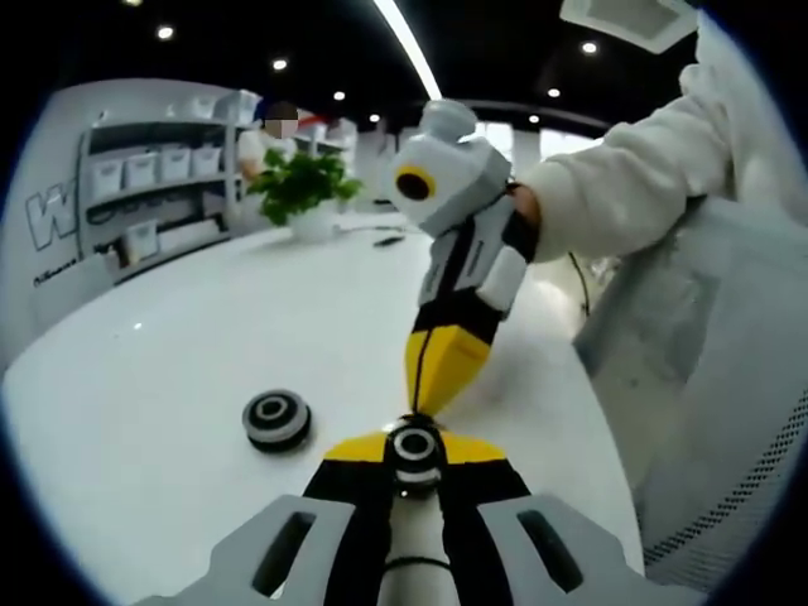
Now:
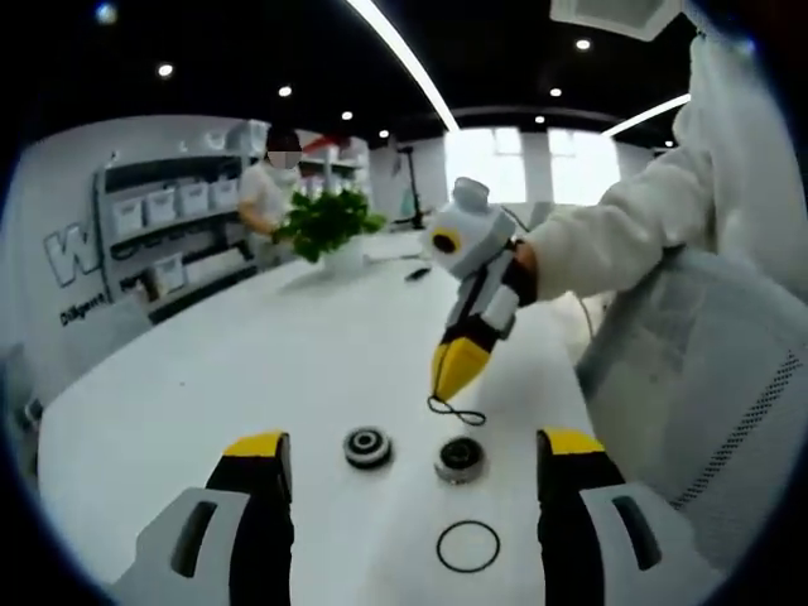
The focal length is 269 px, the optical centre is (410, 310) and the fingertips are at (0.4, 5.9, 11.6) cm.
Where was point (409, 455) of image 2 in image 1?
[339, 440]
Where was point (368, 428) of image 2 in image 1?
[280, 392]
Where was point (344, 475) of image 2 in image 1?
[242, 458]
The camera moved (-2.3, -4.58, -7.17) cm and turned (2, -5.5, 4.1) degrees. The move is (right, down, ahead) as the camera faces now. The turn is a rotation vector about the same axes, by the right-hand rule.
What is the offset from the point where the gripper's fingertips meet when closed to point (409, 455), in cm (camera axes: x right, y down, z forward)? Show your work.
Match in image 1: (339, 440)
Lens distortion: too large to triangulate
Depth by eye: about 21.7 cm
Right of the camera: about 0.0 cm
Down from the camera: about 13.0 cm
Offset = (right, down, depth) - fingertips = (0.0, 13.0, 21.7) - (0.4, 5.9, 11.6) = (-0.4, 7.1, 10.1) cm
Between the fingers? no
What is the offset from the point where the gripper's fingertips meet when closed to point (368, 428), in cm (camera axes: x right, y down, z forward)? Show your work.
Match in image 1: (280, 392)
Lens distortion: too large to triangulate
Depth by eye: about 22.7 cm
Right of the camera: about -3.8 cm
Down from the camera: about 10.8 cm
Offset = (right, down, depth) - fingertips = (-3.8, 10.8, 22.7) - (0.4, 5.9, 11.6) = (-4.2, 4.9, 11.1) cm
Between the fingers? no
